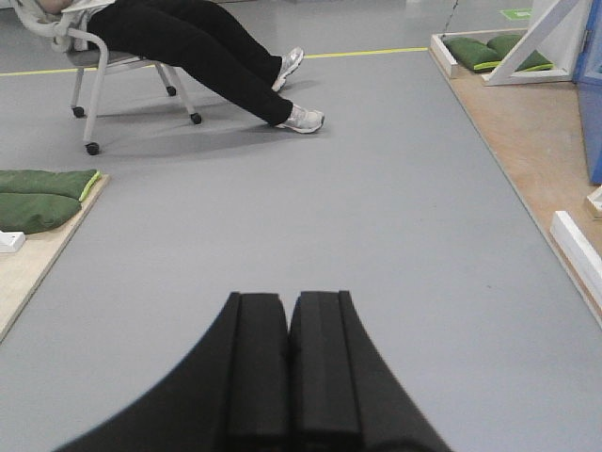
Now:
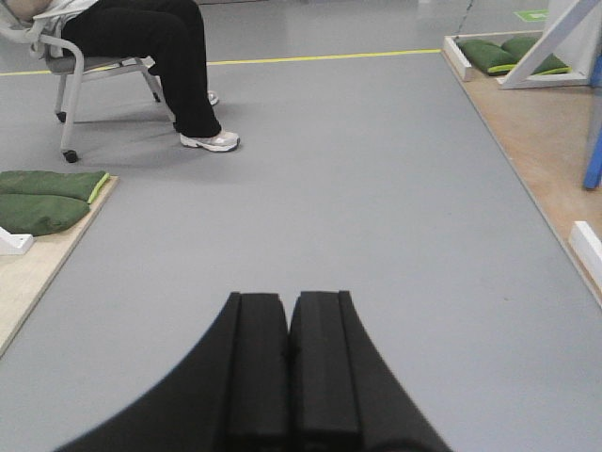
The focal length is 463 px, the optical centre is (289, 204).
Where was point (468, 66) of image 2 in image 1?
[455, 63]
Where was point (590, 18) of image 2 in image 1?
[572, 15]
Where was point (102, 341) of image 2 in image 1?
[94, 334]
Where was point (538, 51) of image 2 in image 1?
[522, 48]
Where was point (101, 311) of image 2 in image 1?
[93, 305]
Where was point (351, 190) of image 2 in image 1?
[339, 185]
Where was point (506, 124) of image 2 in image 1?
[491, 120]
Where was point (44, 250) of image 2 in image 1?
[36, 247]
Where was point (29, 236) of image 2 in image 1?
[21, 234]
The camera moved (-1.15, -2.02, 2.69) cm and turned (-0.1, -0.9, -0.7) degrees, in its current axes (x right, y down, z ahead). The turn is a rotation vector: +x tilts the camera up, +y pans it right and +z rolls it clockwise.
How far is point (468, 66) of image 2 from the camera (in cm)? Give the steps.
Same point in image 1: (455, 63)
Lens distortion: small
Without the rotation = (455, 63) rotated by (0.1, 0.9, 0.7) degrees = (465, 63)
Shift in x = 465 - 468 = -3 px, too small to triangulate
Depth by eye ≈ 239.1 cm
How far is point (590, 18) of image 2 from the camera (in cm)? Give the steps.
Same point in image 1: (572, 15)
Lens distortion: small
Without the rotation = (572, 15) rotated by (0.1, 0.9, 0.7) degrees = (585, 16)
Shift in x = 585 - 590 = -5 px, too small to triangulate
Depth by eye ≈ 218.5 cm
